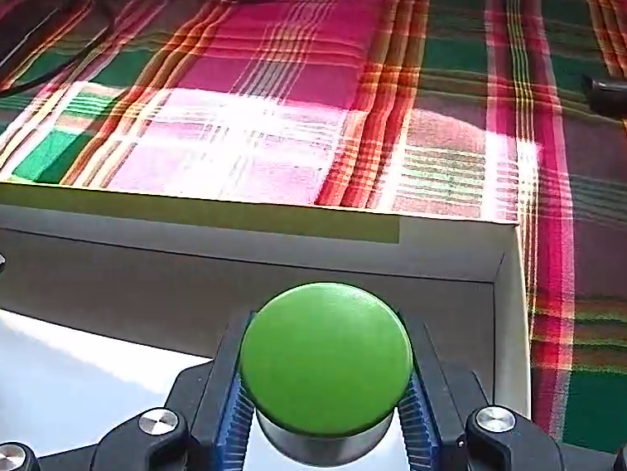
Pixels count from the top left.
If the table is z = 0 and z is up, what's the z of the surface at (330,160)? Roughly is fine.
0 mm

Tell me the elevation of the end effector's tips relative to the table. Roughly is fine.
40 mm

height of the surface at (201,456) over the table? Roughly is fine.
80 mm

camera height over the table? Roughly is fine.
161 mm

